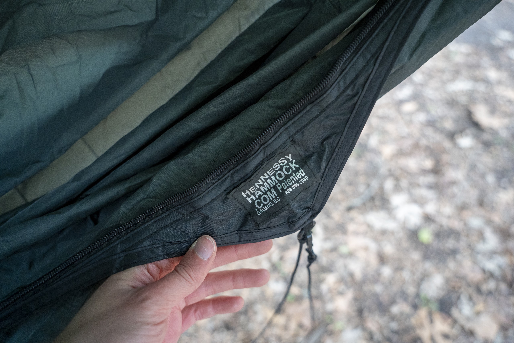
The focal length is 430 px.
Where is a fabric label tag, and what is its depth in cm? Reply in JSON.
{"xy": [274, 185], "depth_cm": 33.5}
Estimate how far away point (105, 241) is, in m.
0.341
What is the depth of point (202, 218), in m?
0.338
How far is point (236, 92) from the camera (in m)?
0.353
